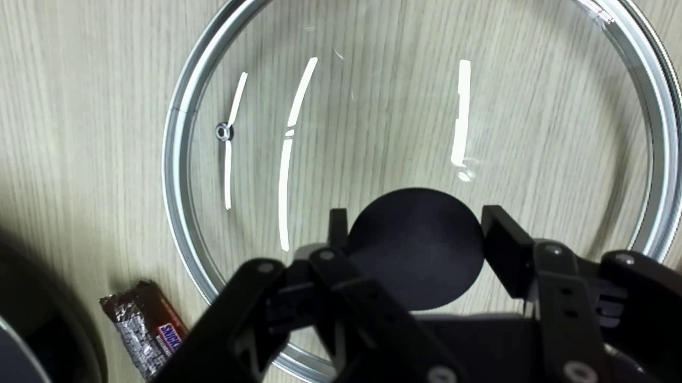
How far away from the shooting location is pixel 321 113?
9.39 inches

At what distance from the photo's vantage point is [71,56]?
0.243 m

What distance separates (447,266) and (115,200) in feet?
0.761

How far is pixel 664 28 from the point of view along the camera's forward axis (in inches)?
8.21

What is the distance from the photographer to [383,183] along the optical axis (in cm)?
24.8

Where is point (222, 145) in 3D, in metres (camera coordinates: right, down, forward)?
(-0.078, -0.027, 0.251)

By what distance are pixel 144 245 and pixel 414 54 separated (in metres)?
0.225

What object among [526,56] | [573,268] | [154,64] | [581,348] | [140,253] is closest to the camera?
[581,348]

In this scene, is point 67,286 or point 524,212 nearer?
point 524,212

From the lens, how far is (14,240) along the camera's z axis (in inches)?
11.34

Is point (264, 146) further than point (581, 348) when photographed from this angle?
Yes

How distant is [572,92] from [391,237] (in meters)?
0.150

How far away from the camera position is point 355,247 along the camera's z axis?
0.154m

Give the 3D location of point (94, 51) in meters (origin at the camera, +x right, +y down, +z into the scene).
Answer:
(-0.155, -0.084, 0.241)

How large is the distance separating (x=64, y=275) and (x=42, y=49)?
0.163m

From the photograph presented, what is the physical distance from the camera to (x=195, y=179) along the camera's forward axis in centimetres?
25.9

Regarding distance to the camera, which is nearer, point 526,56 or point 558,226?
point 526,56

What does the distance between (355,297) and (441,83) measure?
0.555 feet

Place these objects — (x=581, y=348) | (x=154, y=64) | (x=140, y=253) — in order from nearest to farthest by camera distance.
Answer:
1. (x=581, y=348)
2. (x=154, y=64)
3. (x=140, y=253)

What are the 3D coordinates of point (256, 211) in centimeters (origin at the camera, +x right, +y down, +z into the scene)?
(-6.0, 1.7, 26.2)

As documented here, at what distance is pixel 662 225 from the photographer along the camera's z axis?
0.203 m

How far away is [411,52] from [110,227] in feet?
0.779

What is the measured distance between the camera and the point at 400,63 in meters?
0.226
